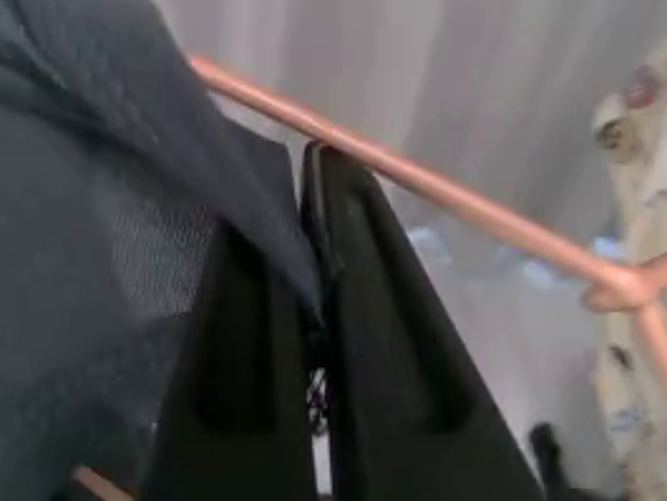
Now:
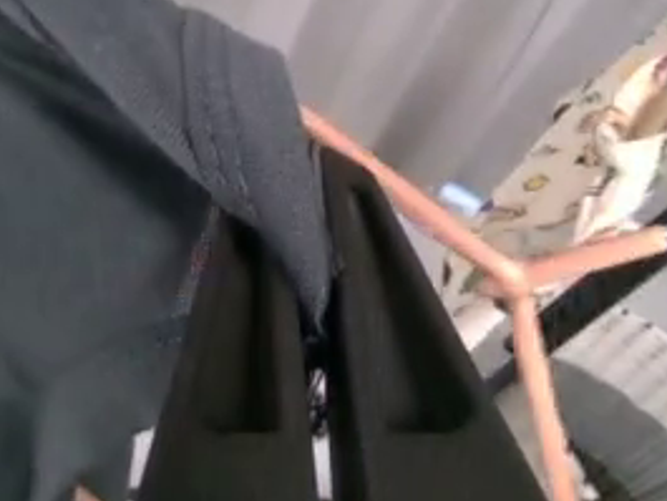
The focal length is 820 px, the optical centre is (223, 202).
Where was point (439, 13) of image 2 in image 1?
[563, 61]
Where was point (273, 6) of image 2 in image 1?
[387, 77]
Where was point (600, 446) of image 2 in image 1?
out of view
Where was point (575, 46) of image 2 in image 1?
out of view
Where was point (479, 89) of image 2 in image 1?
hidden
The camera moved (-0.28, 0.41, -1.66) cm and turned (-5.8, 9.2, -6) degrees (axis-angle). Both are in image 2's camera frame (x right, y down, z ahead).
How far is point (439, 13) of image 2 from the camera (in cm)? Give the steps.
Same point in image 1: (563, 61)
Lens distortion: small
Corrected for the turn = (563, 61) rotated by (5.8, -9.2, 6) degrees = (439, 12)
Shift in y = 12 - 13 = -1 px, too small to triangulate
Depth by eye ≈ 128.0 cm
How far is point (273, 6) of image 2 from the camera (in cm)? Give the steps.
Same point in image 1: (387, 77)
Lens distortion: small
Corrected for the turn = (387, 77) rotated by (5.8, -9.2, 6) degrees = (272, 5)
Shift in x = 272 - 273 = -1 px, too small to triangulate
Depth by eye ≈ 131.2 cm
